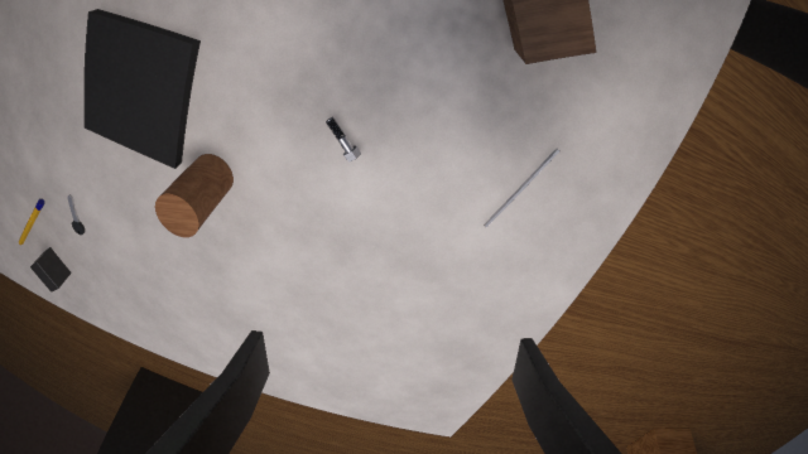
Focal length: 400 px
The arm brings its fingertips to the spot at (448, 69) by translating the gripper 0.031 meters to the right, 0.104 meters up and 0.113 meters forward.
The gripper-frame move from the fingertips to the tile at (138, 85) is 0.173 meters to the left, 0.110 meters up and 0.124 meters forward.
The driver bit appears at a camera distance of 0.247 meters.
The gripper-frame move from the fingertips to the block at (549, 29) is 0.072 meters to the right, 0.123 meters up and 0.065 meters forward.
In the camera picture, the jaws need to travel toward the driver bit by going up.
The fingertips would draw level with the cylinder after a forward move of 0.106 meters.
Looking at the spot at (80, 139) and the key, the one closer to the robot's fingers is the spot at (80, 139).
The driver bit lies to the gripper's right.
